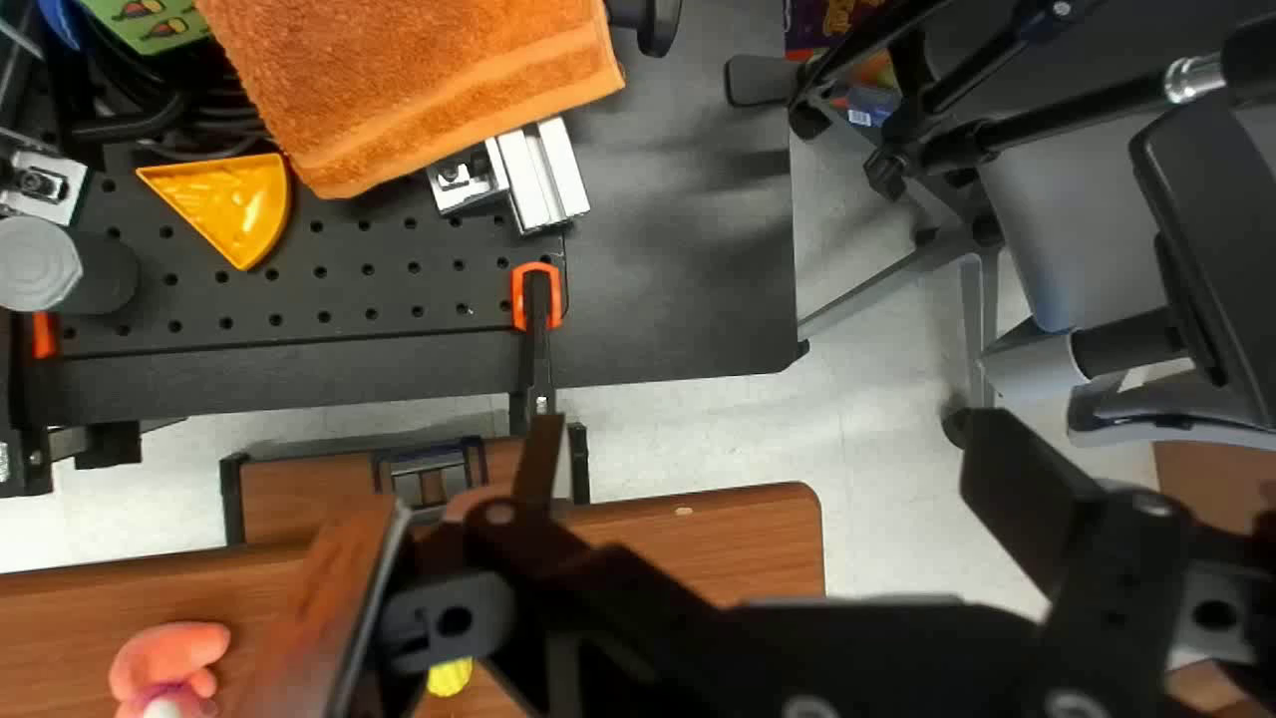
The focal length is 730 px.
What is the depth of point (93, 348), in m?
0.406
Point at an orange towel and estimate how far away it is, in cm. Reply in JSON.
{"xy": [430, 91], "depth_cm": 36.8}
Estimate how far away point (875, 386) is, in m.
1.344
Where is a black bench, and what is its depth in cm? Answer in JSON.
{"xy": [678, 298], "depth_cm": 47.5}
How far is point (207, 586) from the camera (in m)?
0.404
